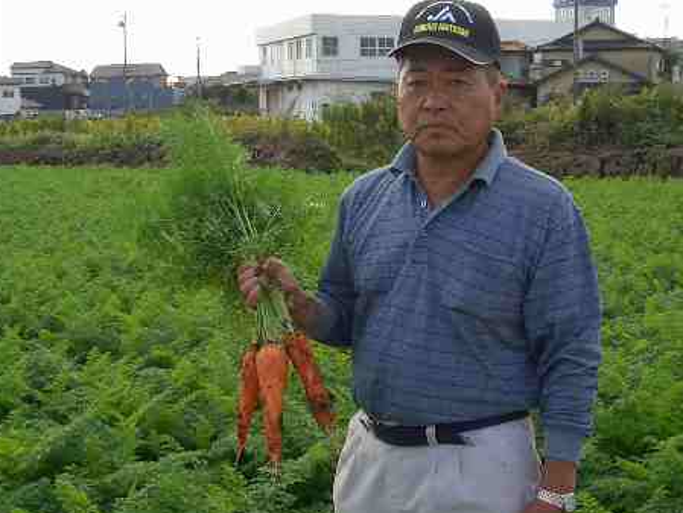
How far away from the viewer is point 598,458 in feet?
19.7

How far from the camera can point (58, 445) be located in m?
5.36

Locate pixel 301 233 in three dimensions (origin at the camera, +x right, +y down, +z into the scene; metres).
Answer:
(-0.16, -0.09, 4.13)

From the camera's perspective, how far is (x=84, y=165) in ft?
139

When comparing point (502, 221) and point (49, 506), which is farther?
point (49, 506)

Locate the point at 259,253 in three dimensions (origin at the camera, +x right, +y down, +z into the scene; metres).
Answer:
(-0.31, -0.01, 3.82)

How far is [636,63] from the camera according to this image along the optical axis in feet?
203

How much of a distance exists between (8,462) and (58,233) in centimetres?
1017

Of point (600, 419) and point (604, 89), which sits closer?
point (600, 419)

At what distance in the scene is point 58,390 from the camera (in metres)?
6.73

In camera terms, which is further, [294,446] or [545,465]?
[294,446]

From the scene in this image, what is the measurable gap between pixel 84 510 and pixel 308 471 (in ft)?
3.93

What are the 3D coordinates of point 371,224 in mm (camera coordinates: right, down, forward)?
(104, -109, 3421)

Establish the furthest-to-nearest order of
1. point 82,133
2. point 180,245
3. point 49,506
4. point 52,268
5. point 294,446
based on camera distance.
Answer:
point 82,133, point 52,268, point 294,446, point 49,506, point 180,245

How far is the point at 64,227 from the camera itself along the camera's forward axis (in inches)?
626

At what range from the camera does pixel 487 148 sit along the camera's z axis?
328 cm

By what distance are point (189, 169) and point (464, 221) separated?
1425 mm

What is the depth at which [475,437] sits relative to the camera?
10.2 ft

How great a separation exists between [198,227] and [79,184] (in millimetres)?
23639

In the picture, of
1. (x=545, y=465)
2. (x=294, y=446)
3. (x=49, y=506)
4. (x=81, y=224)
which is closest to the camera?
(x=545, y=465)

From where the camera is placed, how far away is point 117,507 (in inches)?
190

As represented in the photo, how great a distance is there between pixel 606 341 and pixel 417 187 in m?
5.74

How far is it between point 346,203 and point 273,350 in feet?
2.17
